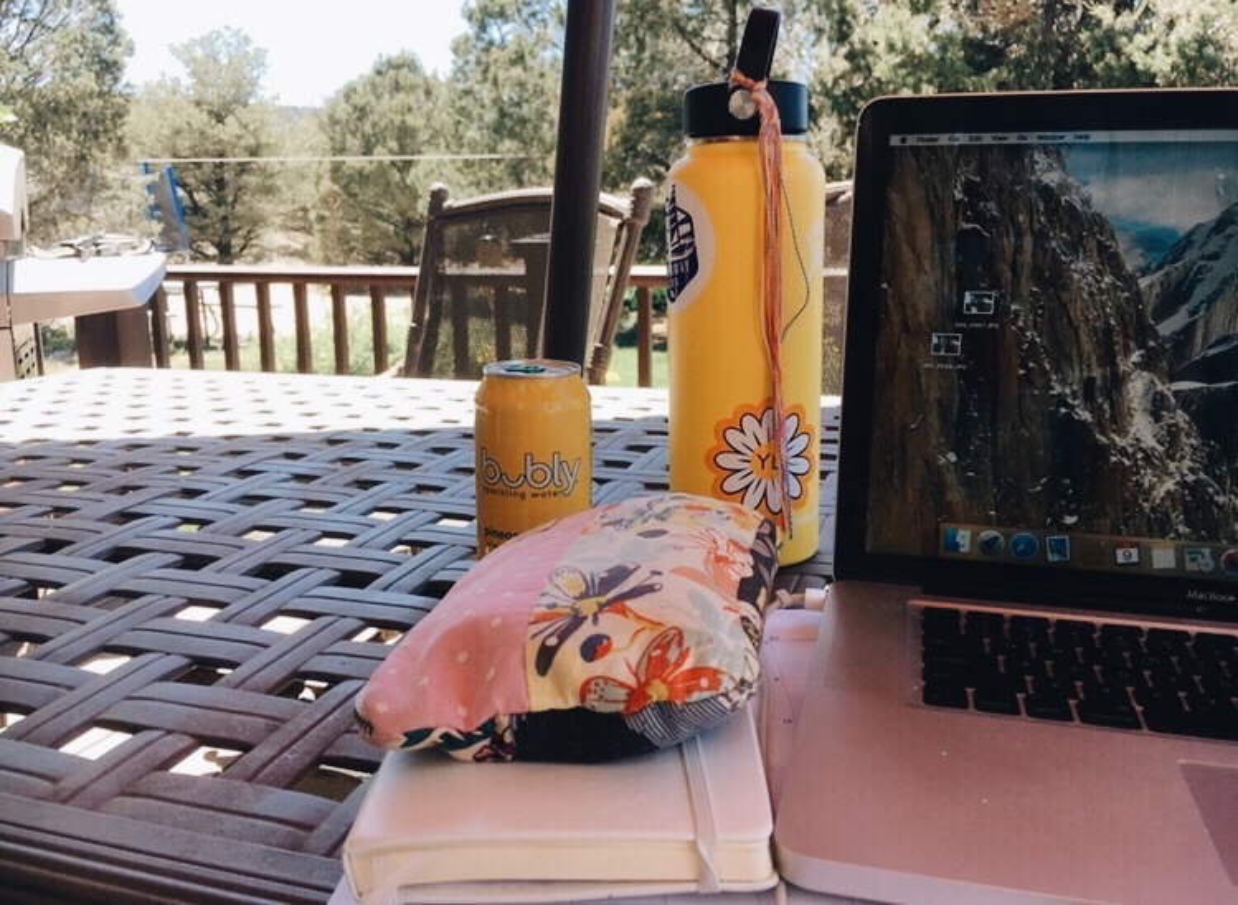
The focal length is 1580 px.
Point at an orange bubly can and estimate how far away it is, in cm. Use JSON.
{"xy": [530, 448], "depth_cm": 85.6}
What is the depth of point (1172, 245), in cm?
82.5
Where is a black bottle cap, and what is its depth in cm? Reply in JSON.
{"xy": [735, 99], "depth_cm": 86.0}
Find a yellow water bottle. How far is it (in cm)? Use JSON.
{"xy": [746, 296], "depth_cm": 87.9}
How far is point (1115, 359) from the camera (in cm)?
83.5
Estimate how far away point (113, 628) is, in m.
0.870
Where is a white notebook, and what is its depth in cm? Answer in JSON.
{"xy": [565, 826], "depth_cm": 62.0}
